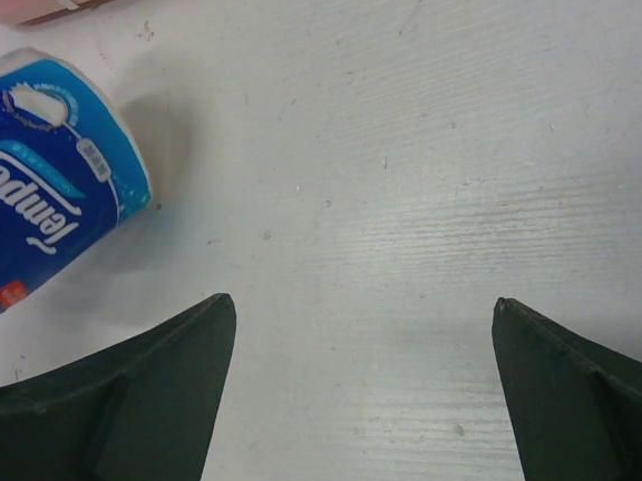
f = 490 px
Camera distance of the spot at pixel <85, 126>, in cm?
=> 25.5 cm or so.
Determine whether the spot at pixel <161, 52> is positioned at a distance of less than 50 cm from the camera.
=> Yes.
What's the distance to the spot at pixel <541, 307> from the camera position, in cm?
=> That's 19.8 cm.
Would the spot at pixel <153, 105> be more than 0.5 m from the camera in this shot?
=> No.
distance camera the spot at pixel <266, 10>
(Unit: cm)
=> Around 29.5 cm.
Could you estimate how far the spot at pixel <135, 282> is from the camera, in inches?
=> It's roughly 13.4 in from the lens.
